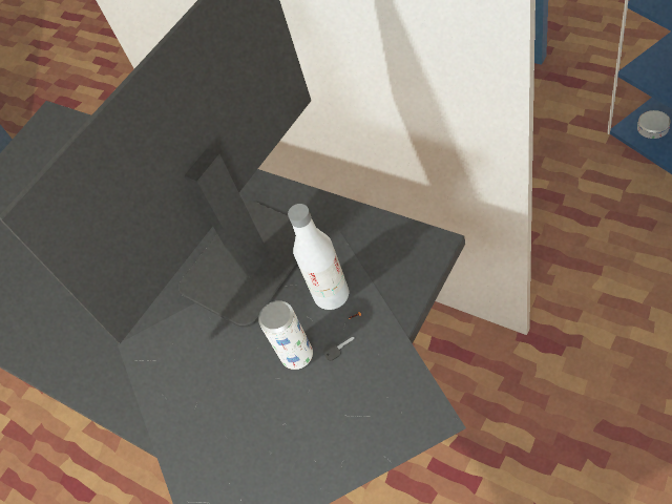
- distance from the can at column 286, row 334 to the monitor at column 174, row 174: 27.8 cm
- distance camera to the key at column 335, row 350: 121.0 cm
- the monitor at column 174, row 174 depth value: 108.1 cm
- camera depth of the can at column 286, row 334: 111.1 cm
